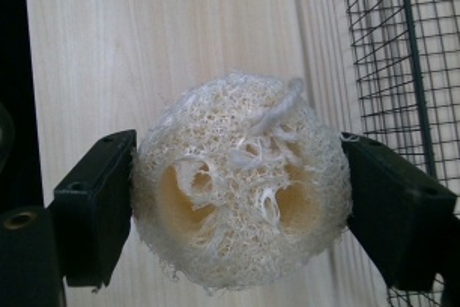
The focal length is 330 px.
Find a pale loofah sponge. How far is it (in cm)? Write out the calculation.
Pixel: (241, 194)
Edge pixels: (149, 246), (320, 124)
Size in pixels = sqrt((320 - 149)**2 + (246 - 124)**2) = 210 px
Actual size ~ 5.1 cm
Depth = focal length * actual size / size in pixels = 330 * 5.1 / 210 = 8.0 cm
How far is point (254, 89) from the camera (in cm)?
7.2
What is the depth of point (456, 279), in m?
0.060
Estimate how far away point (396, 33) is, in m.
0.245
